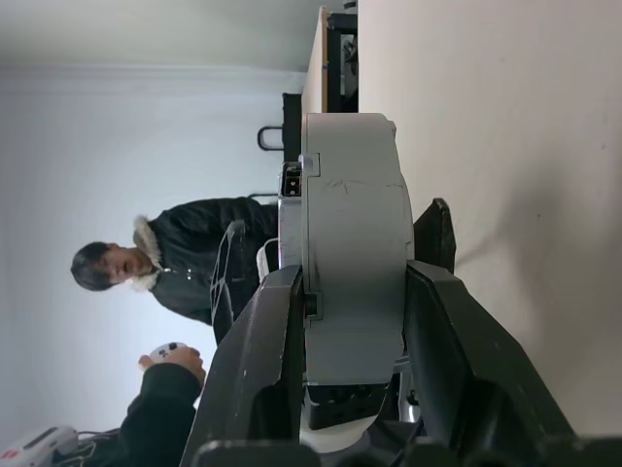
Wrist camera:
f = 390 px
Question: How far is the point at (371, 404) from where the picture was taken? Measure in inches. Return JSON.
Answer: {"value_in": 5.7}

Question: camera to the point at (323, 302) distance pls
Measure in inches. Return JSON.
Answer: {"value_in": 3.6}

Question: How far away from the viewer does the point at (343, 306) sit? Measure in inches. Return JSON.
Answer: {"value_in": 3.6}

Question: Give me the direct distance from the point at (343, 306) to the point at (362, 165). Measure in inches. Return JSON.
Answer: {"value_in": 1.5}

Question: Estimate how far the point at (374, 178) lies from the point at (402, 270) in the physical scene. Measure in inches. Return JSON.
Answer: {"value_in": 1.0}

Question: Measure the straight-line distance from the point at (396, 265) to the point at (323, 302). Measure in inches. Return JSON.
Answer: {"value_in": 0.8}

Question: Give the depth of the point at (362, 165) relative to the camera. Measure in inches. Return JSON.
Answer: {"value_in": 3.9}

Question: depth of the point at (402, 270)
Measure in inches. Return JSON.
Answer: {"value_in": 3.5}

